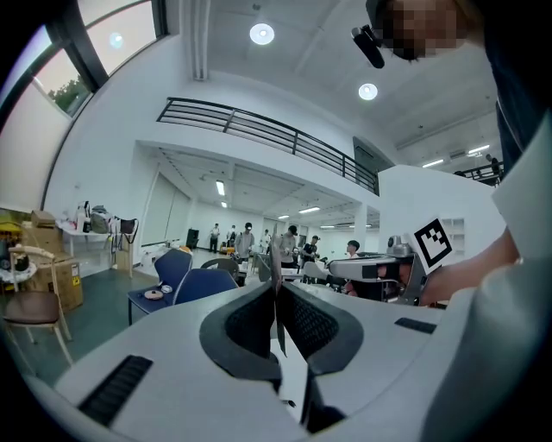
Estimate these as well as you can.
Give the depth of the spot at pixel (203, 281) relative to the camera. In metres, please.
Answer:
Somewhere near 0.8 m.
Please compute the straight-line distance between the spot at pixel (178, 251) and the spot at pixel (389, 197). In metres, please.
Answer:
The distance is about 5.9 m.
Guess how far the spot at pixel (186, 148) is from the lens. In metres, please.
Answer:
Around 2.2 m.
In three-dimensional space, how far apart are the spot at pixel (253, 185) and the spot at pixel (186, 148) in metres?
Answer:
About 2.4 m.
